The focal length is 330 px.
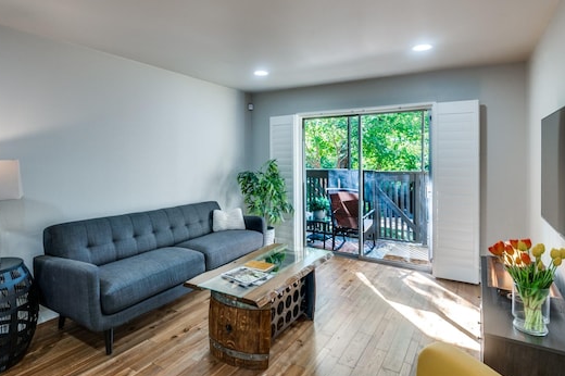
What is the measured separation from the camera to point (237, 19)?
2395mm

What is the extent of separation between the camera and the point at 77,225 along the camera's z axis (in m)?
2.84

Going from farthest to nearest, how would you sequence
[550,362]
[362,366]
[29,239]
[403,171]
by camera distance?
[403,171] > [29,239] > [362,366] > [550,362]

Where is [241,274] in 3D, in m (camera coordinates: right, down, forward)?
(-0.31, 0.65, 2.46)

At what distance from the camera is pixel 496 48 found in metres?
3.07

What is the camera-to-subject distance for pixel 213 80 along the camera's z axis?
4.32 meters

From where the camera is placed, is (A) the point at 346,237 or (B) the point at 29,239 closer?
(B) the point at 29,239

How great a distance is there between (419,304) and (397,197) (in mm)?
1640

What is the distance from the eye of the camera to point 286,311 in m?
2.67

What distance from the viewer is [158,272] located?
2.69 metres

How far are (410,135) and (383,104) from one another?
525 mm

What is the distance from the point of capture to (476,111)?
3.58 meters

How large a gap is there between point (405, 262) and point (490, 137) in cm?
183

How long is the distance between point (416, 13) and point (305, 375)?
102 inches

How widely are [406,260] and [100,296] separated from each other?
363cm

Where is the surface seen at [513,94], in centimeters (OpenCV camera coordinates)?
(249, -102, 353)

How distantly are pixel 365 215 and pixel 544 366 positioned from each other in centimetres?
321

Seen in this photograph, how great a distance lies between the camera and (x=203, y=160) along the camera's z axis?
441cm

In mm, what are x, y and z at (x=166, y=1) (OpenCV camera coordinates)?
(-767, -1235, 2121)

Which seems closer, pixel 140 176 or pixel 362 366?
pixel 362 366

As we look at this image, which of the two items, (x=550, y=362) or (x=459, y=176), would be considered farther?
(x=459, y=176)

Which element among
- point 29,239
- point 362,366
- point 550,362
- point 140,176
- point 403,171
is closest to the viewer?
point 550,362

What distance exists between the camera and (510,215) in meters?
3.61
